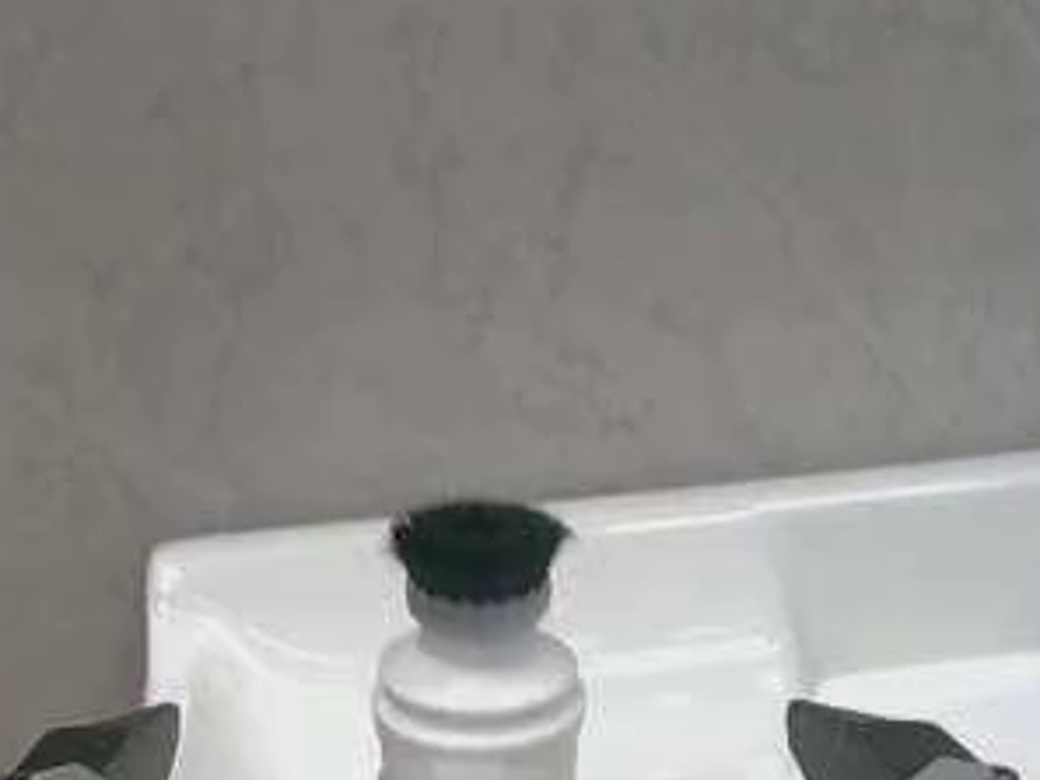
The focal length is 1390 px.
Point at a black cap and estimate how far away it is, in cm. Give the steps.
Pixel: (467, 554)
Edge pixels: (397, 552), (555, 552)
Size in the image = 555 - 397 = 158 px
True size ≈ 2.8 cm
Distance = focal length * true size / size in the image = 1390 * 2.8 / 158 = 24.6 cm
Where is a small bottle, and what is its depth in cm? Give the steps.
Pixel: (484, 697)
Edge pixels: (379, 678), (579, 678)
Size in the image = 579 - 379 = 200 px
True size ≈ 3.6 cm
Distance = focal length * true size / size in the image = 1390 * 3.6 / 200 = 25.0 cm
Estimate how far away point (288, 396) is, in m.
0.468
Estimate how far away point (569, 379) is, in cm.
47.3
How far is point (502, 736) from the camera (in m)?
0.242
